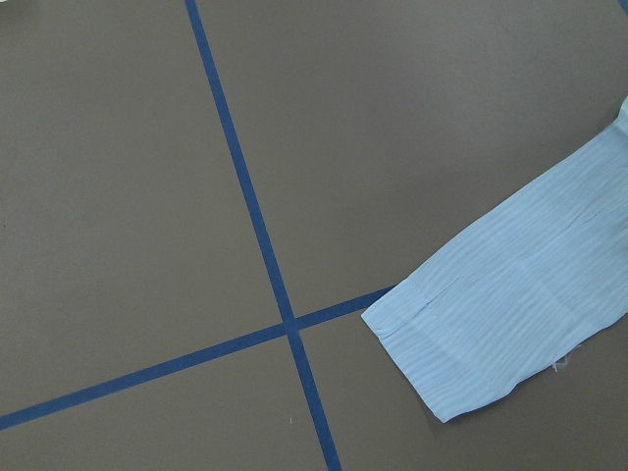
How far does the surface at <186, 255> lie from the point of view of this shot? Reply in plain English.
The surface at <186, 255> sits about 379 mm away.
Has the surface at <599, 164> got more than 1000 mm of space between it and the camera? True or false?
False.
please estimate depth for the surface at <592, 89>
Reply in plain English.
It's roughly 412 mm from the lens.
How far does the surface at <23, 241> lie from the point of view of this shot? Reply in plain English.
Maybe 385 mm.
Say the depth of the surface at <388, 147>. Reply in plain English.
The depth is 401 mm.
